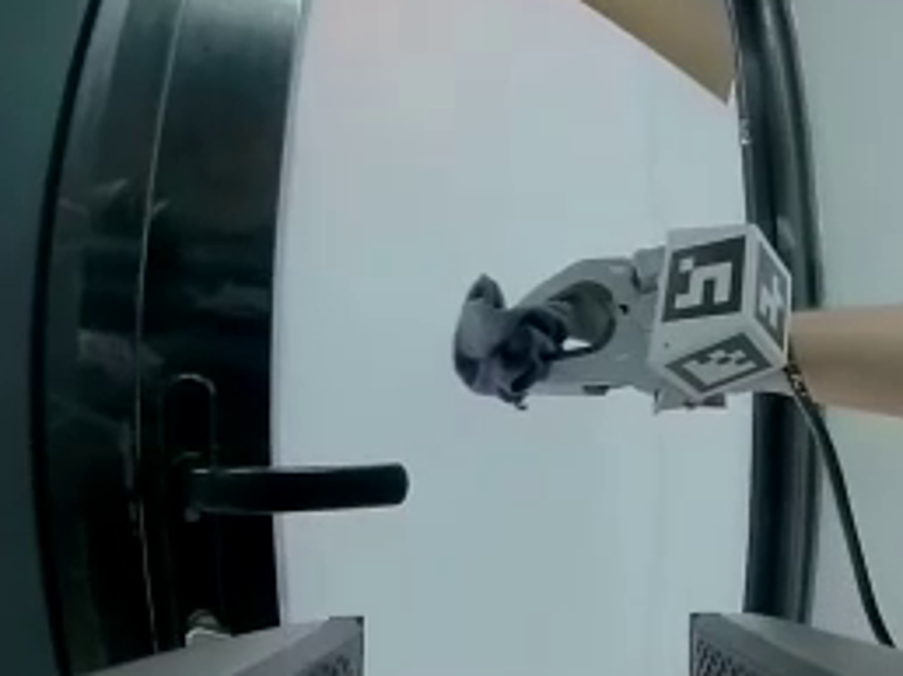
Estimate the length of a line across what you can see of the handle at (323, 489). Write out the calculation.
Real size: about 11.7 cm
Edge pixels: (190, 493), (407, 488)
Size in pixels = sqrt((407 - 190)^2 + (493 - 488)^2) = 217 px
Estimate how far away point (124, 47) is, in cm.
20.9
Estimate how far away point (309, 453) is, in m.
0.333
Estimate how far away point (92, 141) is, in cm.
20.3
